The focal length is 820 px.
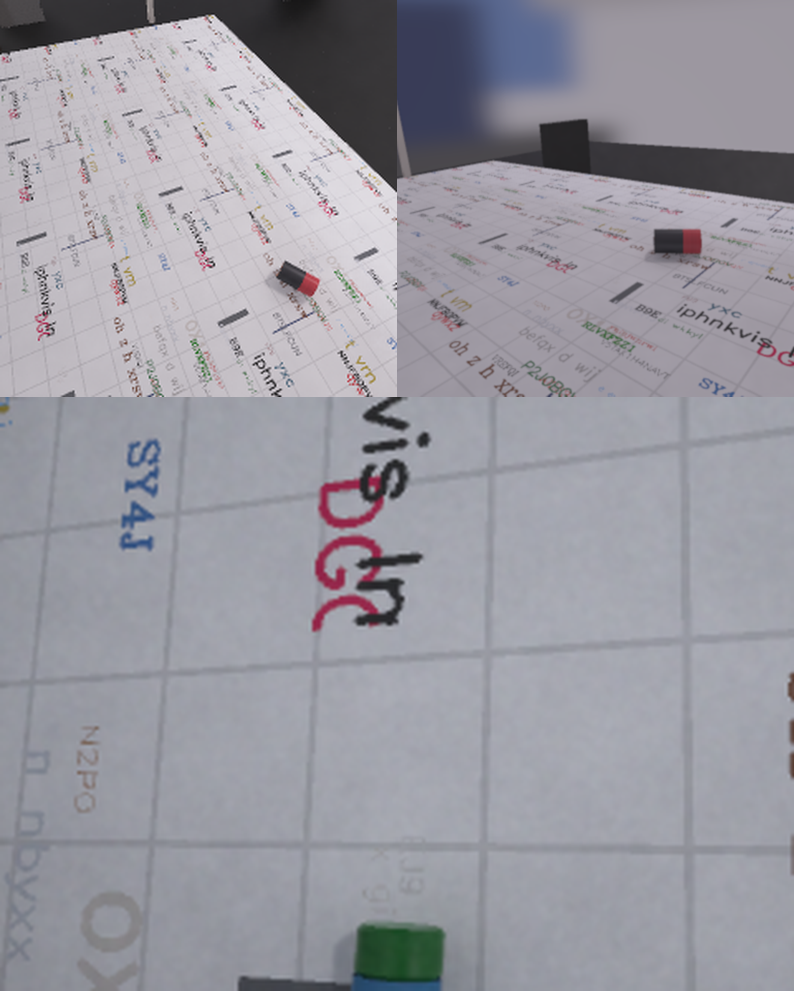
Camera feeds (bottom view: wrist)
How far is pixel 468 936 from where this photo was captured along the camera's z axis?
174 millimetres

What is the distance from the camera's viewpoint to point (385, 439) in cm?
21.0

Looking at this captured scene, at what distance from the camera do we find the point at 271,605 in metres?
0.21

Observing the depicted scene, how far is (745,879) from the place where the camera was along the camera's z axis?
15.3cm

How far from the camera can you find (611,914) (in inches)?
6.38

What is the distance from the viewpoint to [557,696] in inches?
6.98

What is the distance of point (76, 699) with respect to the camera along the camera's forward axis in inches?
9.17
